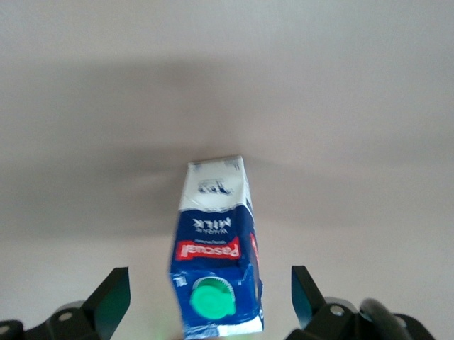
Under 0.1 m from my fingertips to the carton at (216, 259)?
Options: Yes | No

Yes

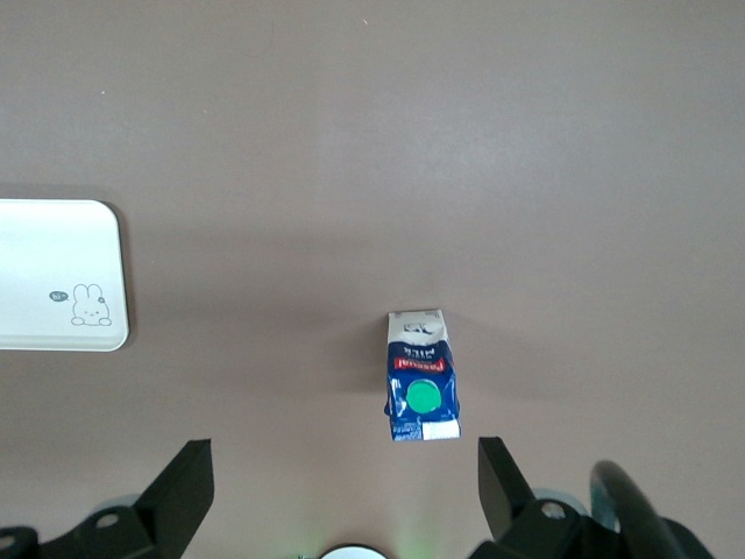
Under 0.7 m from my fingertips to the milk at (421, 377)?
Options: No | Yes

Yes

